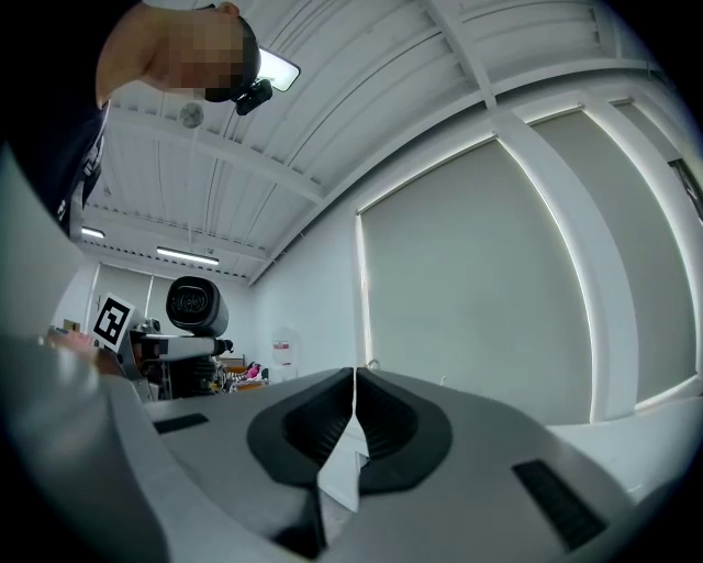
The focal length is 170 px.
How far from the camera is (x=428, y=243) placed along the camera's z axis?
1.263m

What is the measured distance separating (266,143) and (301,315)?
199.6cm

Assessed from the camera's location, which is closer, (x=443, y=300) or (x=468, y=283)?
(x=468, y=283)

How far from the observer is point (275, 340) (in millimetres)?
1968

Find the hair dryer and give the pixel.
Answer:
(196,307)

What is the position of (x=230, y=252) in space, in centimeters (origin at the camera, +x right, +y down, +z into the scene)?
(-229.3, -55.0, 265.9)

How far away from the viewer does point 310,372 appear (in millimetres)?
1751

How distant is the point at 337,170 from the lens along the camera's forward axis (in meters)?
1.687

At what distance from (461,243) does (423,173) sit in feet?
2.720

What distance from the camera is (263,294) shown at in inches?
135.68

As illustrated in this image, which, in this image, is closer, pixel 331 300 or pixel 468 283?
pixel 468 283

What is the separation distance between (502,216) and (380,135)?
4.302ft

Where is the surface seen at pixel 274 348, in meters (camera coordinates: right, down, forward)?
(-1.018, 0.853, 1.938)

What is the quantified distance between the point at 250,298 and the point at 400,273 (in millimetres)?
4269

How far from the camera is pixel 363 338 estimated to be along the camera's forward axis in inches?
56.43

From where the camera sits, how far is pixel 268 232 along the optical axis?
2.583m

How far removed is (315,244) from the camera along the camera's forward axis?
7.080ft
